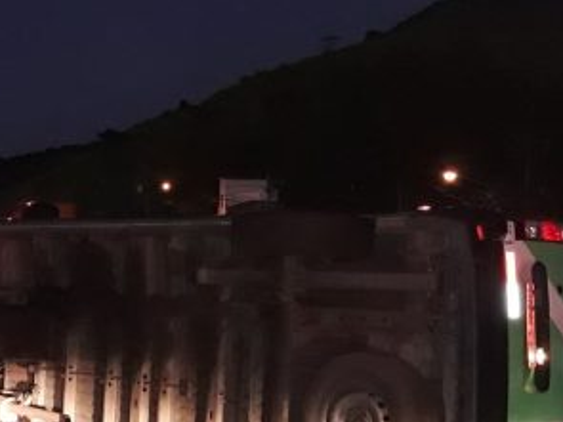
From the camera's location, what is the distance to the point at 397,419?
6393mm

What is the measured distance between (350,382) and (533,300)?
988 mm

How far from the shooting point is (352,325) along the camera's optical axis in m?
6.72

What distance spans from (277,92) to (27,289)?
69.5 m

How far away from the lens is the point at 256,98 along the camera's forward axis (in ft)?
263

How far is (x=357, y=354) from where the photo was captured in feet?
21.9

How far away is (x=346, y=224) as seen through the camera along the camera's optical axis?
6490 millimetres

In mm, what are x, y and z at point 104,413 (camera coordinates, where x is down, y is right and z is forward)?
(1267, -1108, 8122)

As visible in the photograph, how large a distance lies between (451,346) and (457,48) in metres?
73.9

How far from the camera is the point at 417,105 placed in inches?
2625

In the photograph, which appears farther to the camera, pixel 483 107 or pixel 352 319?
pixel 483 107

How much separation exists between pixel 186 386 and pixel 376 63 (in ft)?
224

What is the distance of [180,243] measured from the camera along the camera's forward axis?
7766mm

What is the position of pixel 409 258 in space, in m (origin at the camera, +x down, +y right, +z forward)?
(0.24, 0.62, 6.54)

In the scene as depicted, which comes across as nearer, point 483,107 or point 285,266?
point 285,266

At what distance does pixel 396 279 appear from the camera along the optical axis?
650 cm

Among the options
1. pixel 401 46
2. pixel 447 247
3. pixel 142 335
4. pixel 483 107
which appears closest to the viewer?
pixel 447 247

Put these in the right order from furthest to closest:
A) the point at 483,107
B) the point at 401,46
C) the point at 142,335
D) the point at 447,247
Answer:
1. the point at 401,46
2. the point at 483,107
3. the point at 142,335
4. the point at 447,247

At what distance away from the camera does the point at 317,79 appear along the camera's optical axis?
250 feet

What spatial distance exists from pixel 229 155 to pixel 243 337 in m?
60.1

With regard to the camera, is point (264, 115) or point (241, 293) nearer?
point (241, 293)

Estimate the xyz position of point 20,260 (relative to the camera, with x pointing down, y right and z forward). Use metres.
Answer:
(0.34, -1.82, 9.02)

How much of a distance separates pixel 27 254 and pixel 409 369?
3464 millimetres
